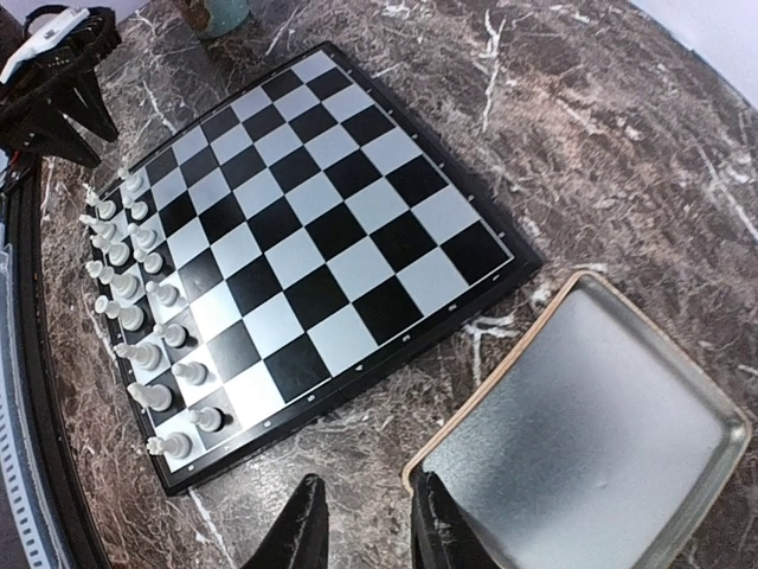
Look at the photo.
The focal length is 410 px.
Is the white pawn located at 209,420 less than 0.09 metres from the gripper's fingertips? -> No
Compared with the jaws, is the metal tray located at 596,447 on the left or the right? Reply in plain English. -> Hmm, right.
Which way should the end effector shift to line up with the board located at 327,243, left or right? Reply in plain English. -> Pretty sure it's left.
How far should I advance the hand so its fingertips are level with the metal tray? Round it. Reply in plain English. -> The metal tray: 0.08 metres.
